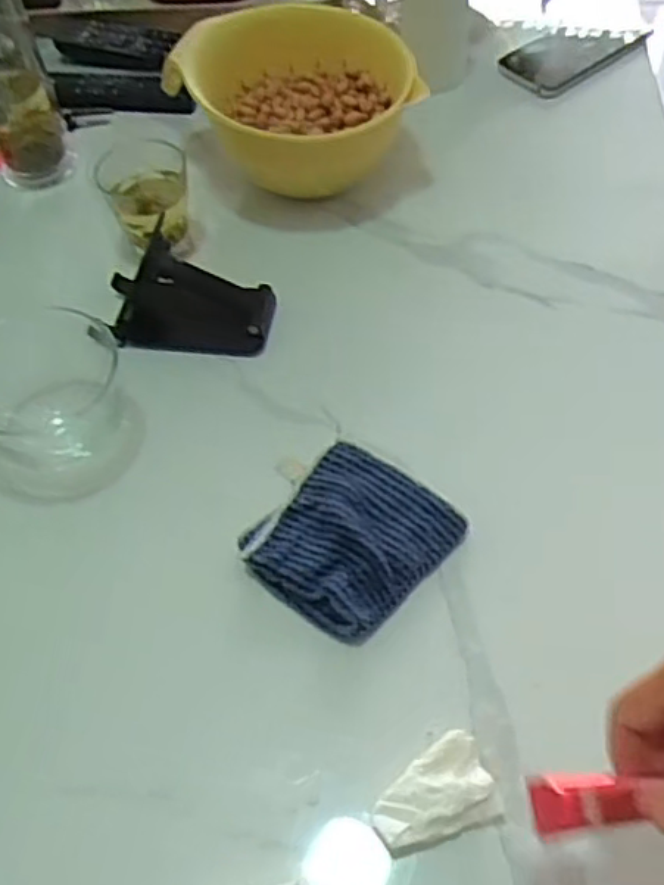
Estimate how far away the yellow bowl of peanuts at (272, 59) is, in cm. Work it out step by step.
Edge pixels: (163, 88), (427, 90)
True size ≈ 22.3 cm
Size in the image = √((427 − 163)² + (90 − 88)²) = 264 px
Focal length ≈ 850 px
Depth = focal length × true size ÷ size in the image = 850 × 22.3 ÷ 264 = 71.8 cm
